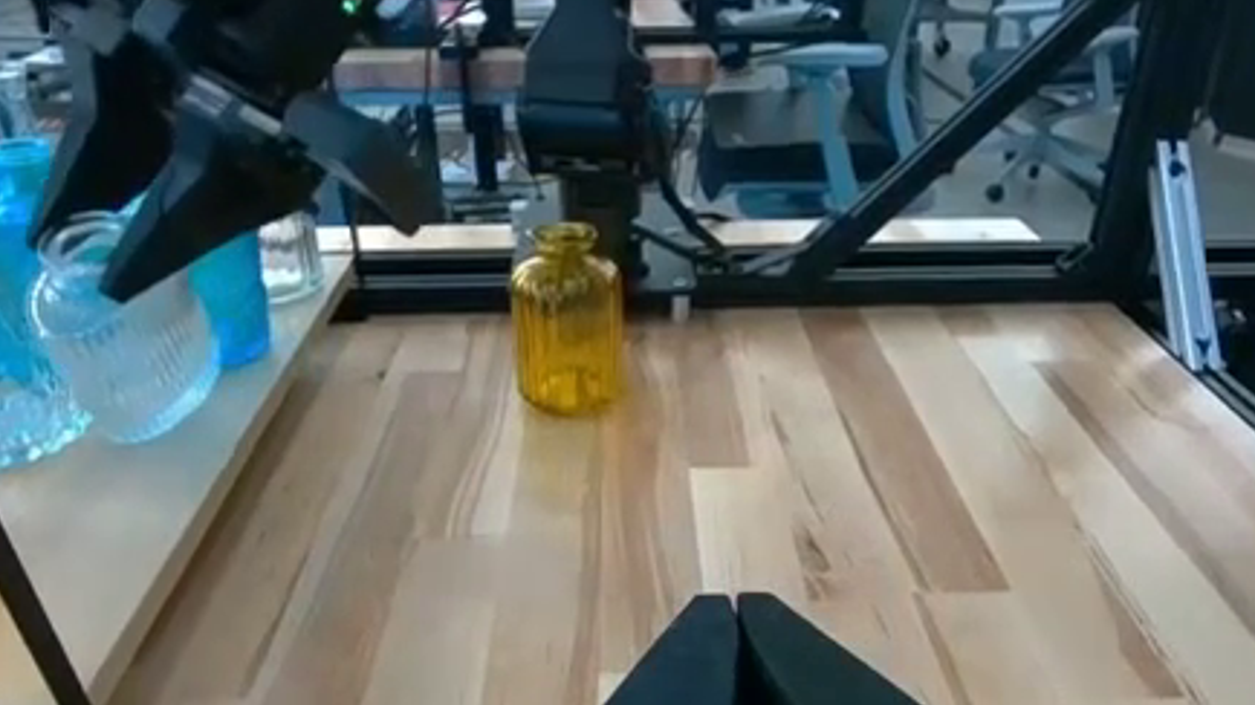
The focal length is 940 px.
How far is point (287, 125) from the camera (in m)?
0.31
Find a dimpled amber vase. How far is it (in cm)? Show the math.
Location: (565, 284)
Edges: (562, 223), (572, 413)
Span in pixels = sqrt((572 - 562)**2 + (413 - 223)**2) = 190 px
Real span ~ 10.5 cm
Depth = focal length * real span / span in pixels = 940 * 10.5 / 190 = 51.9 cm
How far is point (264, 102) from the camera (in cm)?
32.8
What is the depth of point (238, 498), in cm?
46.3
